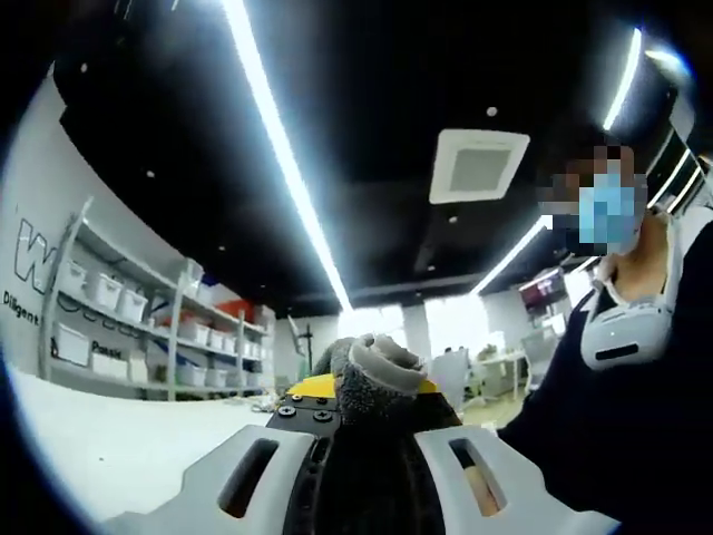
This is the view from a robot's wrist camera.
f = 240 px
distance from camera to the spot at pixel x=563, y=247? I'd say 3.975 metres.
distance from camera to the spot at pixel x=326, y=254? I'd say 3.311 metres.
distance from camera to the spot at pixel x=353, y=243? I'd say 3.375 metres.
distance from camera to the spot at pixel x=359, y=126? I'd say 1.770 metres.
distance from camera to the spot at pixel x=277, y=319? I'd say 5.562 metres.
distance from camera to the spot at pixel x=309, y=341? I'd say 2.326 metres.
